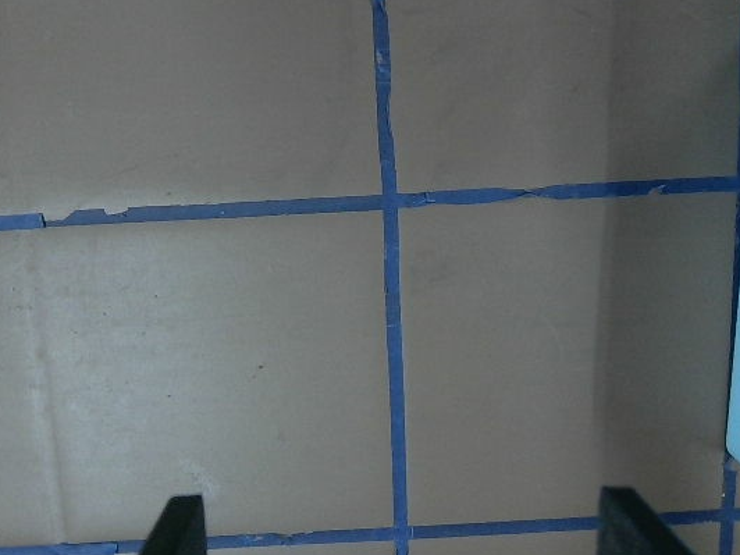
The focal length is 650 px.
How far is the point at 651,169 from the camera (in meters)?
0.436

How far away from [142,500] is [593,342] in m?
0.338

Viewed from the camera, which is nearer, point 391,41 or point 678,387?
point 391,41

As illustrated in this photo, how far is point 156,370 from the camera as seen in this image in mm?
446

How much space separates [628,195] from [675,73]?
8.3 cm

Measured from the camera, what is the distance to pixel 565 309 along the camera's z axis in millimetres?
449

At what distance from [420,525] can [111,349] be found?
253mm

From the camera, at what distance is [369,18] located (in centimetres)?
41.2

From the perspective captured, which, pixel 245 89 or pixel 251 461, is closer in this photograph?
pixel 245 89

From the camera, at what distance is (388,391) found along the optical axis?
1.491ft

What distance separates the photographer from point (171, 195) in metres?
0.426

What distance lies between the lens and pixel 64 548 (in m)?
0.465

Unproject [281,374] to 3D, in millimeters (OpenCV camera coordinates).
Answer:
(-62, 68, 449)

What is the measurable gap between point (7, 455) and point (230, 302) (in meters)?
0.196

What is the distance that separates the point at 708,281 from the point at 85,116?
432 mm

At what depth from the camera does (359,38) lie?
0.414 m

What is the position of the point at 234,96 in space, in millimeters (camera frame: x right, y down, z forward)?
(-88, -118, 417)

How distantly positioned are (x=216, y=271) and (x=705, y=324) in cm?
33.9

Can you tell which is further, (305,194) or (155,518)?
(155,518)

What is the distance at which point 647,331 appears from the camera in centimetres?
45.4

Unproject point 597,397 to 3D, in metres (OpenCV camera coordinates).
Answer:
(0.160, 0.084, 0.461)
